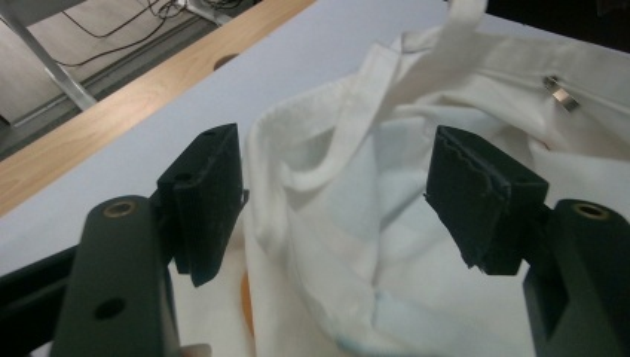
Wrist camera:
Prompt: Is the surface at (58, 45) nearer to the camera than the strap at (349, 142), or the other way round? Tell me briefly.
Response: Pretty sure it's the strap at (349, 142).

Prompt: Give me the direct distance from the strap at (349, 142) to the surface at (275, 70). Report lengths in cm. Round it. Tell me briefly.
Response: Looks like 19 cm.

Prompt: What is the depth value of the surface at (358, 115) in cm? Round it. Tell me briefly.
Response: About 22 cm.

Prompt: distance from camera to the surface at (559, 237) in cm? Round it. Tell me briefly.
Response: The surface at (559, 237) sits about 7 cm away.

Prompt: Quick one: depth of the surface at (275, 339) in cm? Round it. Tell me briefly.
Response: Maybe 16 cm.

